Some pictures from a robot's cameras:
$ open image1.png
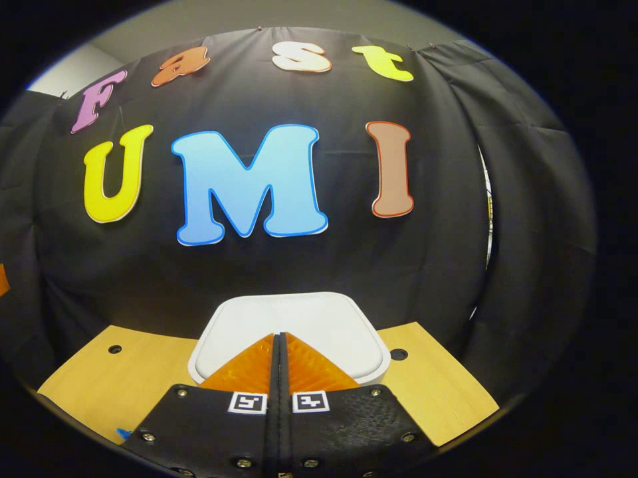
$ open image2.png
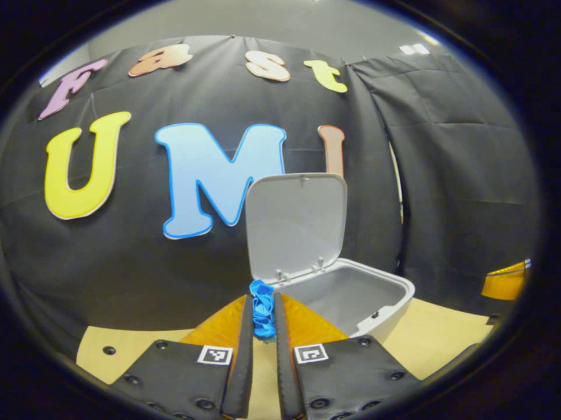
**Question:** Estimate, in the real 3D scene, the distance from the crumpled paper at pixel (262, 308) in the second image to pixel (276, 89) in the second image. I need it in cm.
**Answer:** Roughly 81cm.

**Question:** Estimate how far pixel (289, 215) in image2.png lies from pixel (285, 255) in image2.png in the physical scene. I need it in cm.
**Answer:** Close to 8cm.

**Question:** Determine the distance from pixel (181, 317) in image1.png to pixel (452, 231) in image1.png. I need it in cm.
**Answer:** Around 83cm.

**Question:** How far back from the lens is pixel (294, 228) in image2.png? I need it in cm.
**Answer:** About 33cm from the camera.

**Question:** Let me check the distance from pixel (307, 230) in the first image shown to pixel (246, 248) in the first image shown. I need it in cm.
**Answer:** Around 15cm.

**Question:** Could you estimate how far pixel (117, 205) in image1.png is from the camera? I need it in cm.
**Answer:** Close to 36cm.

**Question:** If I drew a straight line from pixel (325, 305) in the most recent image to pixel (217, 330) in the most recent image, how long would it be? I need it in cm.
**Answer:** Around 35cm, point to point.

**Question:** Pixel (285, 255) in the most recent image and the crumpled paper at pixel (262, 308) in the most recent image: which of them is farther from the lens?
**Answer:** Pixel (285, 255) in the most recent image.

